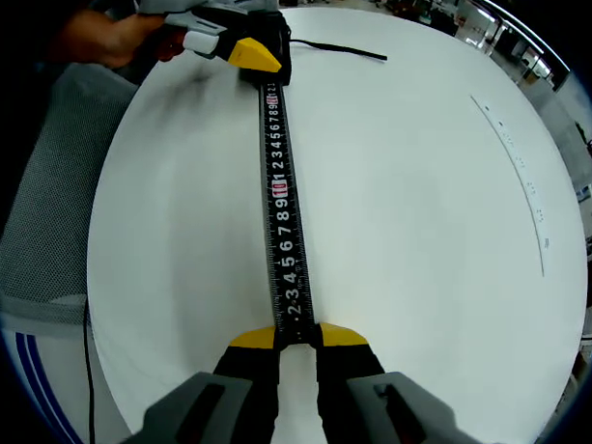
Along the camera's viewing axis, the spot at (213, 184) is one hundred fifty-seven millimetres out.
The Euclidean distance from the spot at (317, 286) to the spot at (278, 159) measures ninety millimetres.
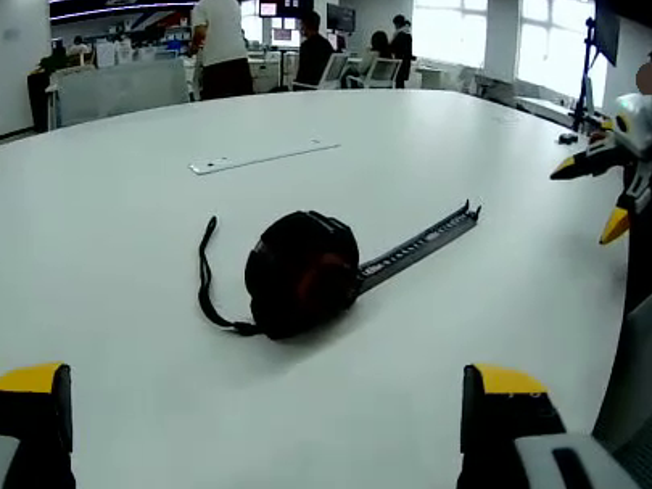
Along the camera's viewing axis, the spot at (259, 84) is three thousand three hundred millimetres out.
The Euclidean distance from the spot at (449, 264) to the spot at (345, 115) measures six hundred eighty-five millimetres.
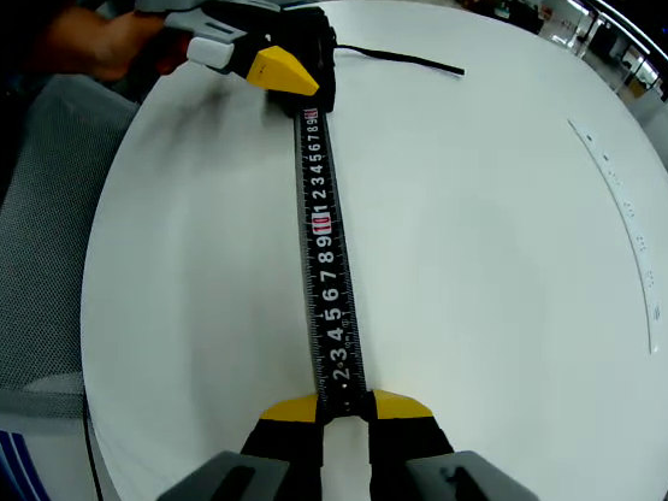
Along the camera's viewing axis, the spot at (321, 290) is one hundred twenty-two millimetres out.
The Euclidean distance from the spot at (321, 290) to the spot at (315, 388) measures fifty-three millimetres.
